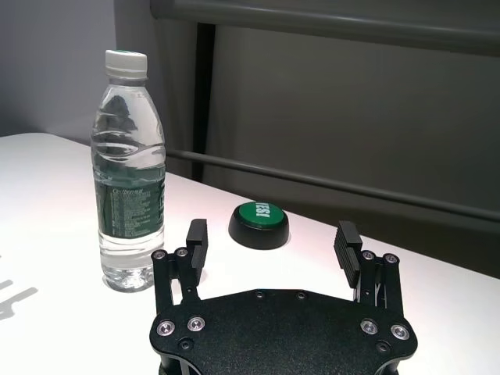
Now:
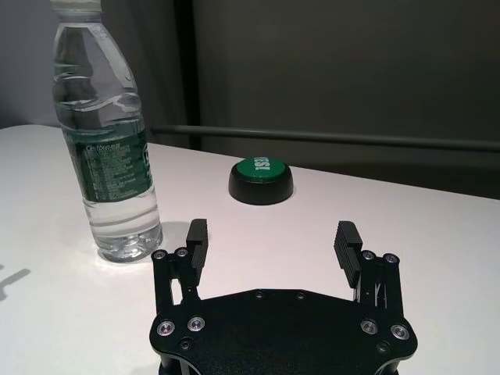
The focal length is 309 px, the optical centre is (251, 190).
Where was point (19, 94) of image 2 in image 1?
[40, 104]
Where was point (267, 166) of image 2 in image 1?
[267, 214]
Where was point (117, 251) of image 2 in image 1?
[120, 281]
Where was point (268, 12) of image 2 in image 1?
[284, 60]
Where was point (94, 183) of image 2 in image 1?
[114, 221]
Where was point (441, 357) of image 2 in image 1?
out of view
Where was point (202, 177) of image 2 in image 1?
[205, 213]
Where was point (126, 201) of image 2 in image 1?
[139, 239]
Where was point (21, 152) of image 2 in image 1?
[34, 163]
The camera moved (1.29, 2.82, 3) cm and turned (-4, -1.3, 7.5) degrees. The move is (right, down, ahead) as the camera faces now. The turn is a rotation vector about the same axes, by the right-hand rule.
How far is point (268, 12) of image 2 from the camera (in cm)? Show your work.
Match in image 1: (284, 60)
Lens distortion: small
Corrected for the turn = (284, 60) rotated by (4, 1.3, -7.5) degrees = (273, 30)
Disparity in y = 30 − 12 = 18 px
Pixels from centre = 30 − 190 = -160 px
Depth = (focal length × move down − pixels from centre × move ahead) / disparity = (309 × 2.82 − (-160) × 3) / 18 = (871.38 − (-480)) / 18 = 1351.38 / 18 = 75.1 cm
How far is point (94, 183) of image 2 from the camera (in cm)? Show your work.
Match in image 1: (114, 221)
Lens distortion: small
Corrected for the turn = (114, 221) rotated by (4, 1.3, -7.5) degrees = (127, 216)
Disparity in x = 127 − 94 = 33 px
Pixels from centre = 127 − 251 = -124 px
Depth = (focal length × move right − pixels from centre × move ahead) / disparity = (309 × 1.29 − (-124) × 3) / 33 = (398.61 − (-372)) / 33 = 770.61 / 33 = 23.4 cm
